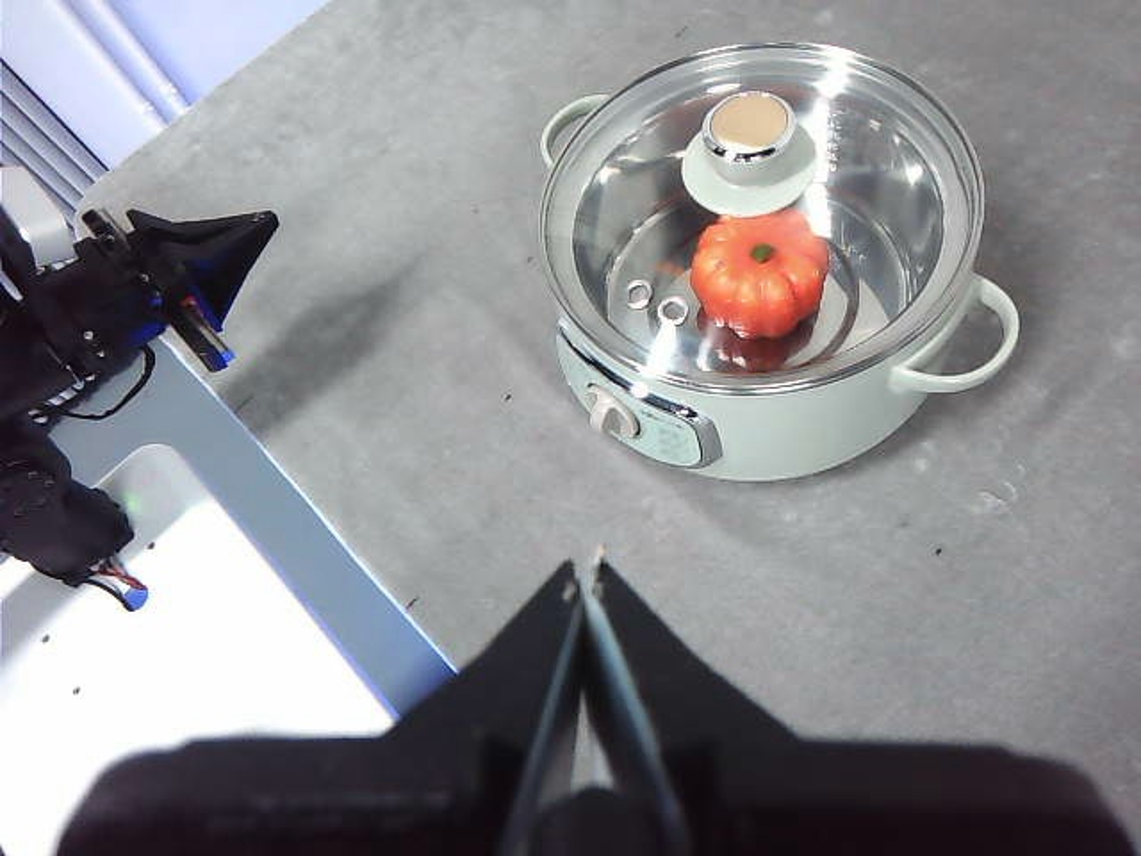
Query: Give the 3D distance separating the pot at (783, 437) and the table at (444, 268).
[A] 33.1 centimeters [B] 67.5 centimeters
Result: A
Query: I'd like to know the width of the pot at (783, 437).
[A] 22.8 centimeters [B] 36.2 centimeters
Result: A
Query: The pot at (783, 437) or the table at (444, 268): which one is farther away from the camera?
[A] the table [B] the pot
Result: A
